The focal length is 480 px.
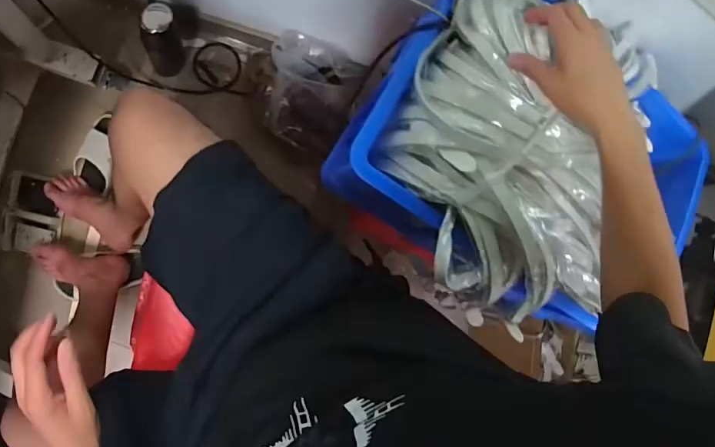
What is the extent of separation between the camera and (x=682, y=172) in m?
0.649

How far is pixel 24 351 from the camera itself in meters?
0.355

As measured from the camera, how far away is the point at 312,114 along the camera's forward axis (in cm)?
105.6

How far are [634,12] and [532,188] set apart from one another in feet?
2.051

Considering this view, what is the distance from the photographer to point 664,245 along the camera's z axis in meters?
0.379

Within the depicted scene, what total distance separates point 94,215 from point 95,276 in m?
0.130

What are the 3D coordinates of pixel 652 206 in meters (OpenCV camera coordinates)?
(0.267, -0.006, 0.375)

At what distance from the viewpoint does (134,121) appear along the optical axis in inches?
21.20

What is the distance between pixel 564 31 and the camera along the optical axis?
41.9 cm

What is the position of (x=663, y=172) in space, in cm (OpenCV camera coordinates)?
(49.7, -6.2, 65.8)

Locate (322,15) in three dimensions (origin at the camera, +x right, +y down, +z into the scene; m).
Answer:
(-0.071, -0.422, 0.907)

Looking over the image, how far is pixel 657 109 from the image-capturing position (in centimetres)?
63.1

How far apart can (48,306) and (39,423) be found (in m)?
0.760

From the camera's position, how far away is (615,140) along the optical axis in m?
0.371

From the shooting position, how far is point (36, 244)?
943 millimetres

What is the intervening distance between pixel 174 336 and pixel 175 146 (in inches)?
10.01
